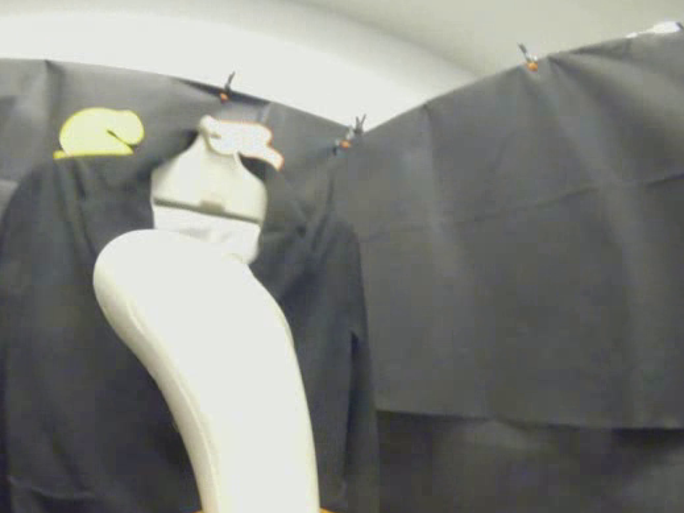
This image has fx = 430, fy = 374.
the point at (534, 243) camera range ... 43.7 cm
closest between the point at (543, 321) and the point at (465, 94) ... The point at (543, 321)
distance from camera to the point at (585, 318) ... 37.2 cm
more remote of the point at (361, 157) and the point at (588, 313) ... The point at (361, 157)
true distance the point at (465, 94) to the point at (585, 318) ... 38.5 cm
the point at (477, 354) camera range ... 45.6 cm
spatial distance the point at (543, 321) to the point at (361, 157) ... 44.7 cm
